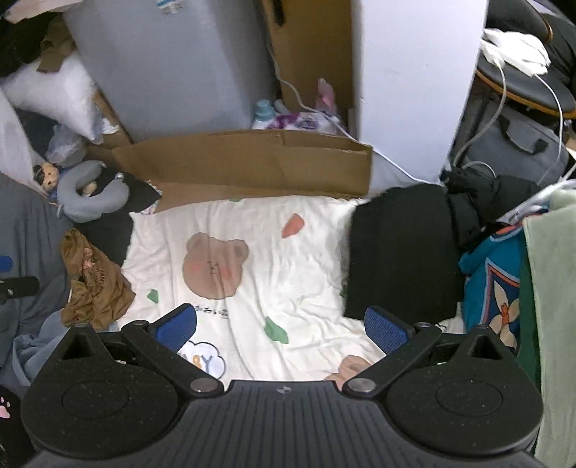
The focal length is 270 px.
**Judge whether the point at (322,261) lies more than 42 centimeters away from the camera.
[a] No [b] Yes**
b

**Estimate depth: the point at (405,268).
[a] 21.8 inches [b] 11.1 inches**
a

